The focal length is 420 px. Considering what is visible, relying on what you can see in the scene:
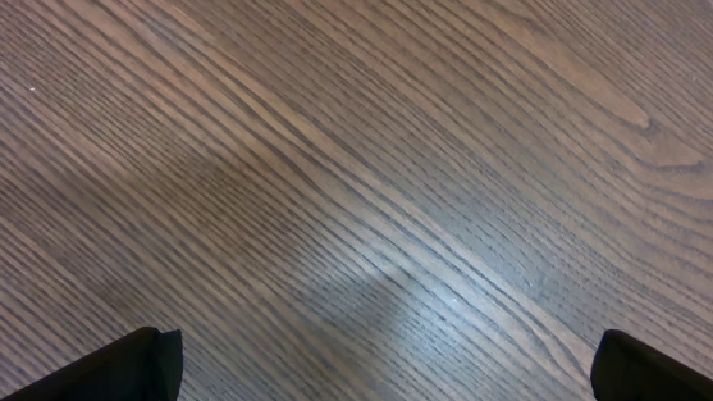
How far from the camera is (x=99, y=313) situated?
0.17 meters

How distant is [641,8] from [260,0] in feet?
0.70

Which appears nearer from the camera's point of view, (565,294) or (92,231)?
(92,231)

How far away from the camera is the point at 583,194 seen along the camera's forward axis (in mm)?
206

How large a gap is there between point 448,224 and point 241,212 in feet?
0.31

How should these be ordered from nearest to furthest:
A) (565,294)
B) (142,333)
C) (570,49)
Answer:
(142,333) < (565,294) < (570,49)

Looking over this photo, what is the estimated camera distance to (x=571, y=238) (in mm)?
201

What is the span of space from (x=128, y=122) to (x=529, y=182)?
0.19 meters

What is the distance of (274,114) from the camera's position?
0.19m

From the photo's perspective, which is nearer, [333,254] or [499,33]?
[333,254]

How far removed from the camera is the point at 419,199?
0.635 ft

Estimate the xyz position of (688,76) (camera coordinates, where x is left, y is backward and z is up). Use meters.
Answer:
(-0.189, -0.228, 0.071)

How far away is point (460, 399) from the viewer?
18.1cm

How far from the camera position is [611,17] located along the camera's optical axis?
0.746 feet

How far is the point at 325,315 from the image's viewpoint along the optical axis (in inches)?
7.05

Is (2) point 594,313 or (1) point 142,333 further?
(2) point 594,313

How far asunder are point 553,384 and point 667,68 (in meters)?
0.18

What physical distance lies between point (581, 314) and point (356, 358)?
0.363 feet

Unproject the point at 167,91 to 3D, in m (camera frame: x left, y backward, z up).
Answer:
(0.084, -0.187, 0.048)

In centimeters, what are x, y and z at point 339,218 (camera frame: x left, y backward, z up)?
(0.7, -18.7, -0.8)

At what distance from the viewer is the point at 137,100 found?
18.4 centimetres

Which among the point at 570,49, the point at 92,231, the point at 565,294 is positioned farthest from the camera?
the point at 570,49

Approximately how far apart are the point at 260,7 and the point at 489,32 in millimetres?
116
